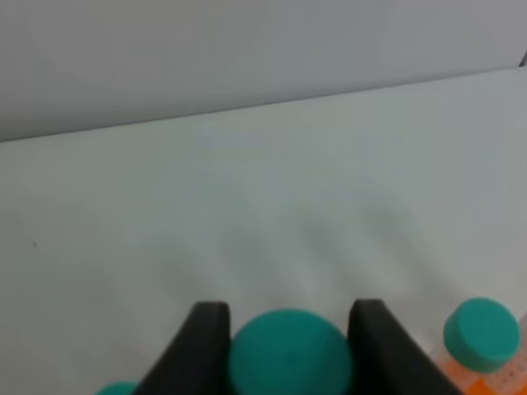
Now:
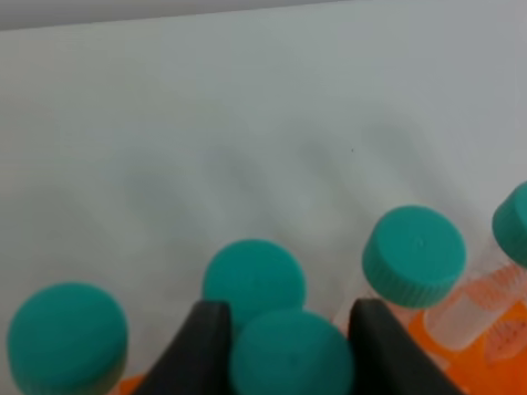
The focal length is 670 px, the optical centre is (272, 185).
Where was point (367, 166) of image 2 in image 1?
[367, 244]
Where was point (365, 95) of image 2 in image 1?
[369, 177]
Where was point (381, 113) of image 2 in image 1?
[382, 194]
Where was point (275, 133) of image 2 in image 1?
[287, 213]
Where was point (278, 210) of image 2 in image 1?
[287, 286]
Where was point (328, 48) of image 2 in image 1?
[337, 132]
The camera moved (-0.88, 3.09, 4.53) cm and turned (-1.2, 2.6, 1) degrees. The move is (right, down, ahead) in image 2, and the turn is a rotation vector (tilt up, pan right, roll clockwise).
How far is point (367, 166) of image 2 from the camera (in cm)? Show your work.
Match in image 1: (367, 244)
Lens distortion: small
Without the rotation = (367, 244) rotated by (1.2, -2.6, -1) degrees = (337, 228)
Parallax in y = 228 - 166 = 62 px
Pixels from centre = 228 - 185 = 43 px
Depth = (focal length * move down - pixels from centre * move ahead) / parallax = (670 * 3.09 - 43 * 4.53) / 62 = (2070.3 - 194.79) / 62 = 1875.51 / 62 = 30.3 cm
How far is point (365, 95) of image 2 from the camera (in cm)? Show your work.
Match in image 1: (369, 177)
Lens distortion: small
Without the rotation = (369, 177) rotated by (1.2, -2.6, -1) degrees = (338, 162)
Parallax in y = 162 - 95 = 67 px
Pixels from centre = 162 - 185 = -23 px
Depth = (focal length * move down - pixels from centre * move ahead) / parallax = (670 * 3.09 - (-23) * 4.53) / 67 = (2070.3 - (-104.19)) / 67 = 2174.49 / 67 = 32.5 cm
